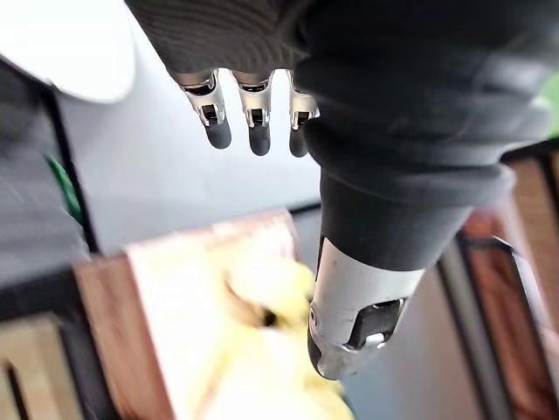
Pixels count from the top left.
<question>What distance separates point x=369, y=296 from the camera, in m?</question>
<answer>About 0.092 m.</answer>
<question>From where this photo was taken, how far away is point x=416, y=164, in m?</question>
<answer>About 0.063 m.</answer>
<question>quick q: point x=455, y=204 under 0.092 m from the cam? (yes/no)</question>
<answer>Yes.</answer>
